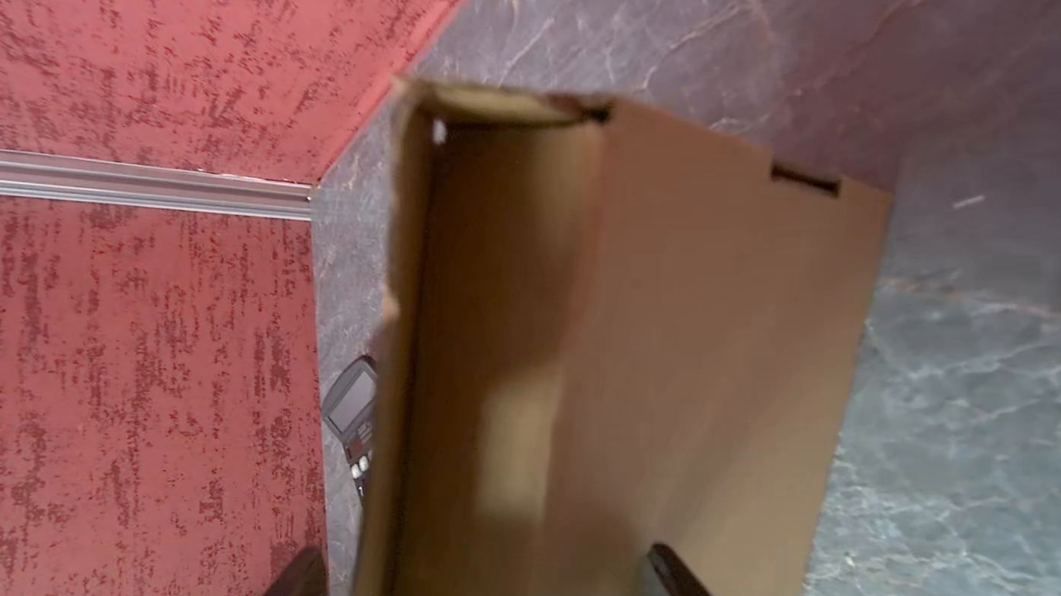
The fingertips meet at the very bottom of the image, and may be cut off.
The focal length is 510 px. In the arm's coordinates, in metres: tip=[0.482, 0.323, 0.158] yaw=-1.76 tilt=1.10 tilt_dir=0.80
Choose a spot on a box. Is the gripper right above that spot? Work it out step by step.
Box: at (614, 407)
Going straight down, the gripper lands at: (471, 574)
Gap right in the image ≈ 0.026 m
Gap up in the image ≈ 0.031 m
Image right, in the arm's axes = (cos(yaw), sin(yaw)) = (cos(-1.76), sin(-1.76)) = (-0.188, -0.982)
Image up, in the arm's axes = (-sin(yaw), cos(yaw)) = (0.982, -0.188)
Move = gap right · image right + gap up · image up = 0.026 · (-0.188, -0.982) + 0.031 · (0.982, -0.188) = (0.026, -0.031) m
Target = tip + move = (0.482, 0.323) + (0.026, -0.031) = (0.508, 0.292) m
Distance to move = √(0.026² + (-0.031)²) = 0.040 m
Lined up (within 0.02 m)? 0.040 ≥ 0.02, so no
